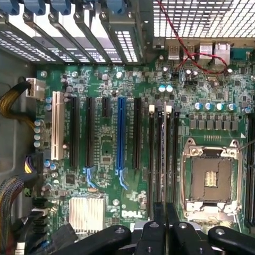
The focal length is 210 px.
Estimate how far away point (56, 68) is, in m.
0.275
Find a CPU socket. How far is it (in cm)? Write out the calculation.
Pixel: (211, 177)
Endpoints: (209, 215), (212, 146)
Size in pixels = √((212 − 209)² + (215 − 146)²) = 69 px
Real size ≈ 8.7 cm
Distance = focal length × real size / size in pixels = 210 × 8.7 / 69 = 26.5 cm
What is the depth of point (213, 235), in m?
0.089
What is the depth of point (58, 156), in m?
0.261
